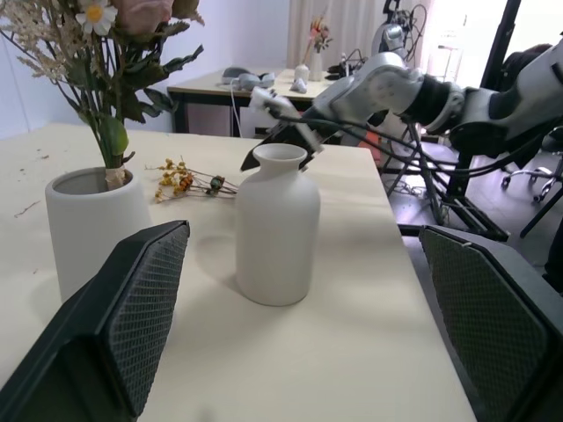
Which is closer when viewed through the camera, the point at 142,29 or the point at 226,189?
the point at 142,29

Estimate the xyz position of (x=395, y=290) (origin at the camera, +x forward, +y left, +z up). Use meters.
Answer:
(0.367, -0.122, -0.083)

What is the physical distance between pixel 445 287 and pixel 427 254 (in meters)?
0.015

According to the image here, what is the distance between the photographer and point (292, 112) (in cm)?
41.7

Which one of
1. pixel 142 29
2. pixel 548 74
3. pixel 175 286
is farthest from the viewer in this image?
pixel 548 74

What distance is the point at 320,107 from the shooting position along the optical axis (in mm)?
439

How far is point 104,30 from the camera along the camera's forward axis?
0.187 m

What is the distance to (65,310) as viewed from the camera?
0.061 metres

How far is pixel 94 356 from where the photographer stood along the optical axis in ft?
0.189

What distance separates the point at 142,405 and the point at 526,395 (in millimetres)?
73

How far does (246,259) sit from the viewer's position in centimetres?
31.3

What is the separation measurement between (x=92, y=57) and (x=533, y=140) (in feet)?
1.461

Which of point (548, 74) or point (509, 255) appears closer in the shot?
point (509, 255)

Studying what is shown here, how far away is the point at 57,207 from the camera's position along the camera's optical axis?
227 mm

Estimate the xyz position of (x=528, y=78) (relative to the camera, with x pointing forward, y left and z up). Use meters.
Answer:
(0.363, -0.263, 0.143)

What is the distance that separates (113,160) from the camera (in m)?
0.244

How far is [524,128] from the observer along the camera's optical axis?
15.15 inches

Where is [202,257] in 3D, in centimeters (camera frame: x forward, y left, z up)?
(39.3, 8.8, -5.0)

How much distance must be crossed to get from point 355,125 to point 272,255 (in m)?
0.230

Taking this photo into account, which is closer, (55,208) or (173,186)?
(55,208)

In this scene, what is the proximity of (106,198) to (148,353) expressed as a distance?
19.6 centimetres

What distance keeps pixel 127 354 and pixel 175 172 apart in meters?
0.552

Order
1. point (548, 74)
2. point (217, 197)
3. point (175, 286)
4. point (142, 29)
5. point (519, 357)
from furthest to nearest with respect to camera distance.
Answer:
point (217, 197)
point (548, 74)
point (142, 29)
point (175, 286)
point (519, 357)
